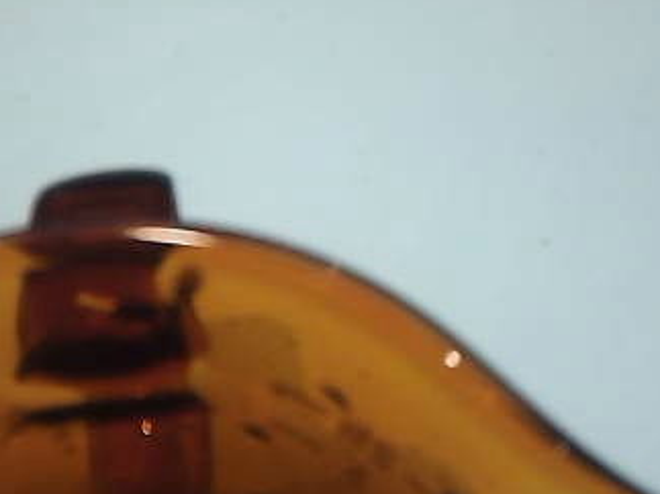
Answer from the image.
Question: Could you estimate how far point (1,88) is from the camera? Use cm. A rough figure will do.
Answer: Approximately 16cm.

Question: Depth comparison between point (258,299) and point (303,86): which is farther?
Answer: Point (303,86).

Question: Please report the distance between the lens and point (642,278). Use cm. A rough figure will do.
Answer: Approximately 14cm.

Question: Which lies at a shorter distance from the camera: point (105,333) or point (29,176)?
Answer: Point (105,333).

